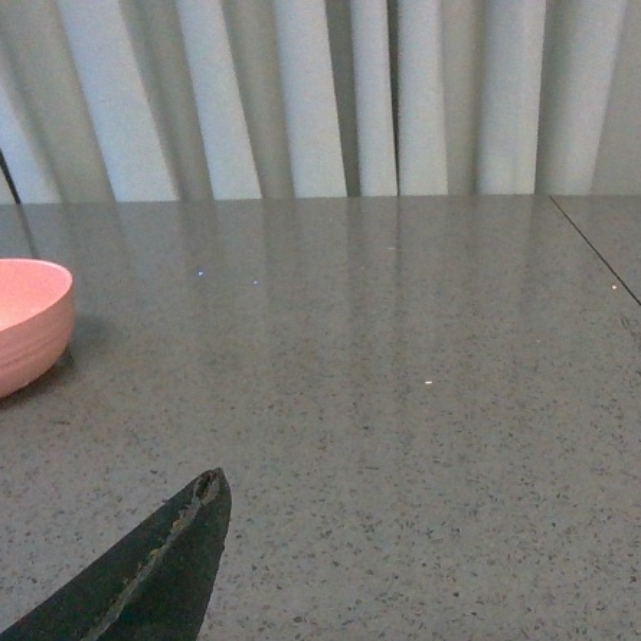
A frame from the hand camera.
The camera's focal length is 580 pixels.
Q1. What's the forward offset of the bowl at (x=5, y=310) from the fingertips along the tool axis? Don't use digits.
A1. Two hundred eighty-three millimetres

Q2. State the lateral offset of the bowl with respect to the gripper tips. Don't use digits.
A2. Left two hundred eighty-four millimetres

